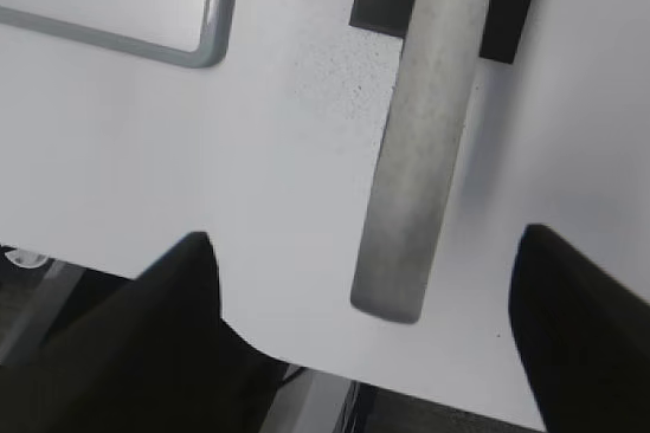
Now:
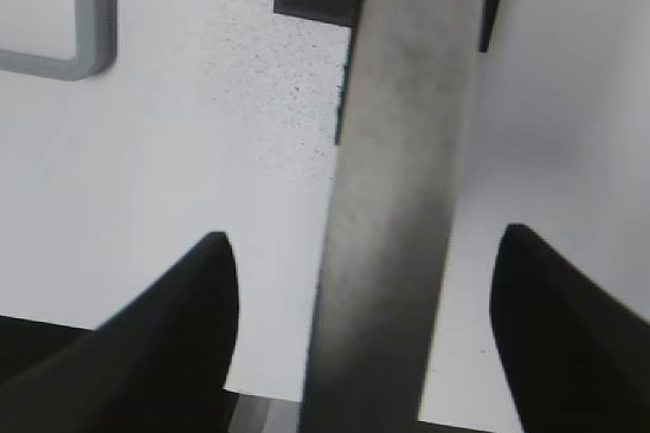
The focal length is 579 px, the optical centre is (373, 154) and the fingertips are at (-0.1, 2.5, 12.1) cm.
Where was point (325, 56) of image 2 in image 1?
[384, 62]
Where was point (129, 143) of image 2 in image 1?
[224, 124]
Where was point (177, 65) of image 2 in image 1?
[270, 63]
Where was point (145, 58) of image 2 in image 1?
[247, 56]
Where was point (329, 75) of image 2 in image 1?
[386, 77]
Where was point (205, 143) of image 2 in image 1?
[283, 128]
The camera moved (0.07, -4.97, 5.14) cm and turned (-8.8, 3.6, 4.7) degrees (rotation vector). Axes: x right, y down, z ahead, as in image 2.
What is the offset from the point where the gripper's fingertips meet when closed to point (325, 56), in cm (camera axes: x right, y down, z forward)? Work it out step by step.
In image 1: (384, 62)
Lens distortion: small
Without the rotation = (384, 62) rotated by (8.8, -3.6, -4.7) degrees = (336, -31)
Shift in y = -31 - 56 = -87 px
Pixels from centre = -31 - 154 = -185 px
Depth = (focal length * move down - pixels from centre * move ahead) / shift = (579 * (-4.97) - (-185) * 5.14) / (-87) = (-2877.63 - (-950.9)) / (-87) = -1926.73 / (-87) = 22.1 cm
Right of the camera = (x - centre x) * depth / focal length = (325 - 373) * 22.1 / 579 = -1.8 cm
Down from the camera = (y - centre y) * depth / focal length = (56 - 154) * 22.1 / 579 = -3.7 cm
From the fingertips = (right, down, depth) - fingertips = (-1.8, -3.7, 22.1) - (-0.1, 2.5, 12.1) = (-1.7, -6.2, 10.0) cm
Between the fingers? no
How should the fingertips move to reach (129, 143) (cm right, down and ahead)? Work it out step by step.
In image 1: (224, 124)
Lens distortion: small
Without the rotation = (224, 124) rotated by (8.8, -3.6, -4.7) degrees = (176, 46)
Shift in y = 46 - 143 = -97 px
Pixels from centre = 46 - 154 = -108 px
Depth = (focal length * move down - pixels from centre * move ahead) / shift = (579 * (-4.97) - (-108) * 5.14) / (-97) = (-2877.63 - (-555.12)) / (-97) = -2322.51 / (-97) = 23.9 cm
Right of the camera = (x - centre x) * depth / focal length = (129 - 373) * 23.9 / 579 = -10.1 cm
Down from the camera = (y - centre y) * depth / focal length = (143 - 154) * 23.9 / 579 = -0.5 cm
From the fingertips = (right, down, depth) - fingertips = (-10.1, -0.5, 23.9) - (-0.1, 2.5, 12.1) = (-10.0, -3.0, 11.8) cm
Between the fingers? no
